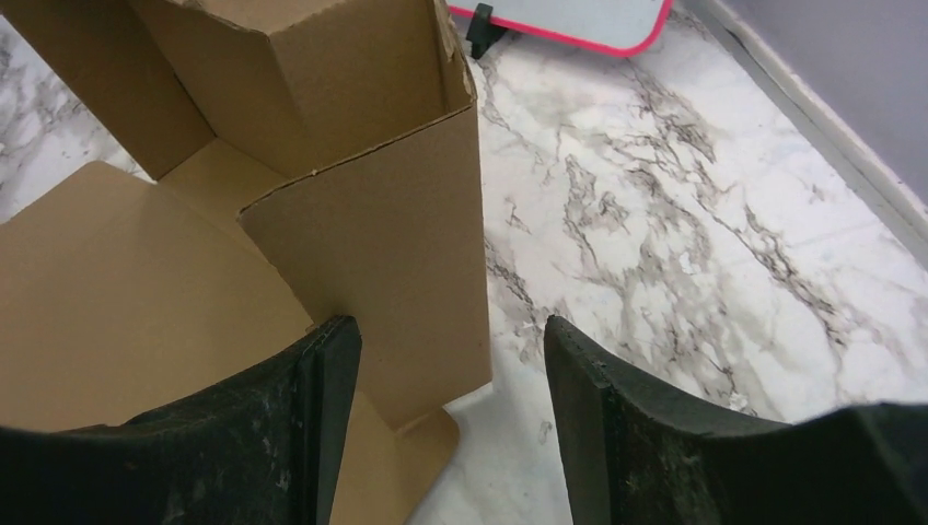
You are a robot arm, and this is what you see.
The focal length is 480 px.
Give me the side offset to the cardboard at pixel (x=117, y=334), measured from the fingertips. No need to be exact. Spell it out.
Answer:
twenty-two centimetres to the left
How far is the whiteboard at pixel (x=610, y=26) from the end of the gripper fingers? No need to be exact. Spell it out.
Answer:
thirty-one centimetres
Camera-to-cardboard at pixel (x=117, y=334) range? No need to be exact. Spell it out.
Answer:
thirty centimetres
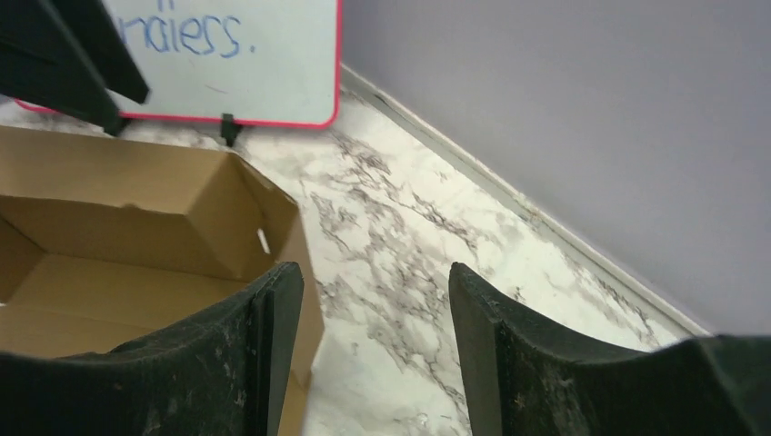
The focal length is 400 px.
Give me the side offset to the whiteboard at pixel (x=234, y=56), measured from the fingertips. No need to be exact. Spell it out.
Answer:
eighteen centimetres to the left
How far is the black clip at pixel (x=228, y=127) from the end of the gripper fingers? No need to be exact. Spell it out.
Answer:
forty-two centimetres
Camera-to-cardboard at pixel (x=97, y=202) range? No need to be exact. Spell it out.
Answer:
twenty-two centimetres
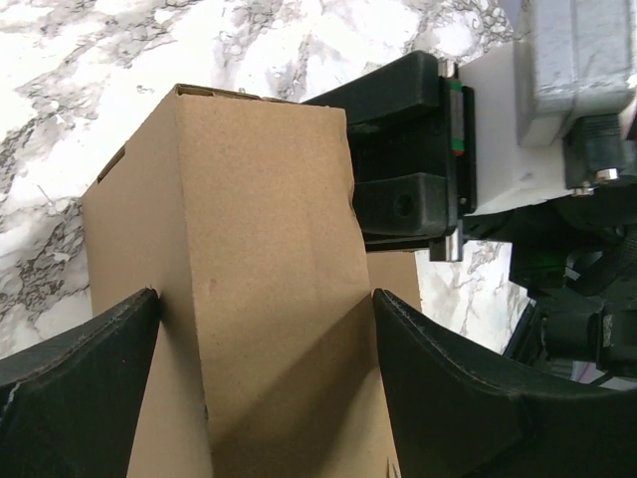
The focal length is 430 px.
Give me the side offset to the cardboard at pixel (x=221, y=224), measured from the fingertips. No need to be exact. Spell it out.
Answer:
one centimetre to the left
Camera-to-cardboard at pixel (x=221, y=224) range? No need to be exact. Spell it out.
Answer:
twelve centimetres
